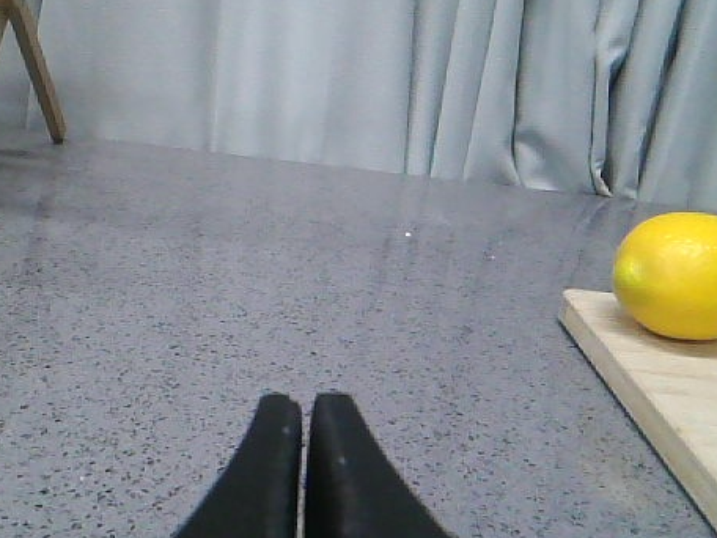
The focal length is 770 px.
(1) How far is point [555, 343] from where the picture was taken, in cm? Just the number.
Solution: 43.6
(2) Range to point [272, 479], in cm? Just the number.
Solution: 8.8
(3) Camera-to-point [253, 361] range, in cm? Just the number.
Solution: 36.8
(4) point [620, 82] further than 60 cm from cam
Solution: yes
